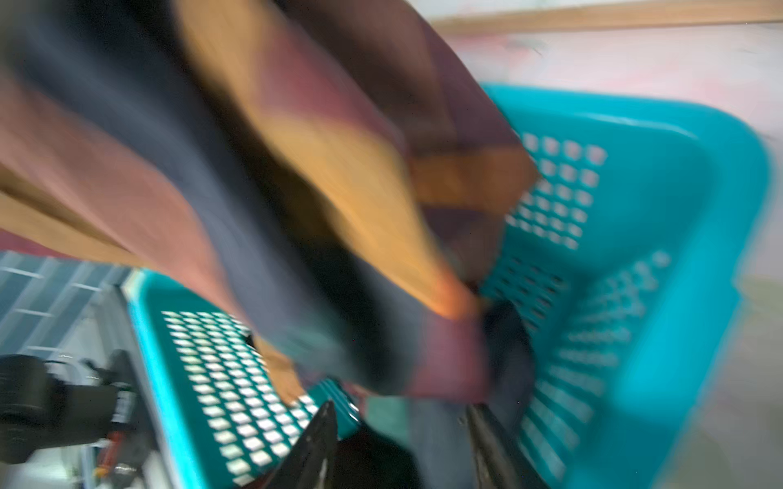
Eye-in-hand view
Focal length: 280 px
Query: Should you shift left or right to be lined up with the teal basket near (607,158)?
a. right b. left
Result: a
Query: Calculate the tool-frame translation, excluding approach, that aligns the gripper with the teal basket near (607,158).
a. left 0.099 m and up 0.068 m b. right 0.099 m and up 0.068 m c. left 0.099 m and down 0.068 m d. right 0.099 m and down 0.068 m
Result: b
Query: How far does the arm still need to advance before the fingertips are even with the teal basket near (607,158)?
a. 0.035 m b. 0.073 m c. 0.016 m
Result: b
